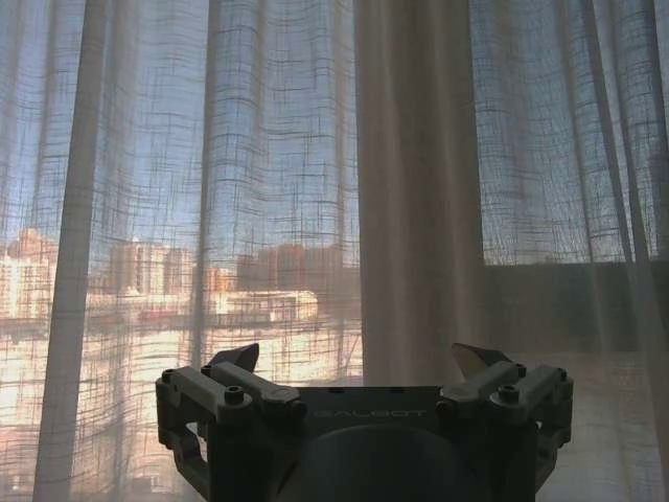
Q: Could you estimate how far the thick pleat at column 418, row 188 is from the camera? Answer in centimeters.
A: 63.2cm
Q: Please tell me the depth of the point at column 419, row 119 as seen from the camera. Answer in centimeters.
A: 64.6cm
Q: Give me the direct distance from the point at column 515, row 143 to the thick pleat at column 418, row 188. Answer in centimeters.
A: 17.5cm
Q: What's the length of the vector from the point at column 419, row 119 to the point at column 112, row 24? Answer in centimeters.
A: 52.9cm
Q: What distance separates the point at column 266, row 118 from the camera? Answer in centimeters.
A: 65.8cm
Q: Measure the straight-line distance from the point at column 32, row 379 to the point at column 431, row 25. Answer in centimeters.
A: 82.0cm
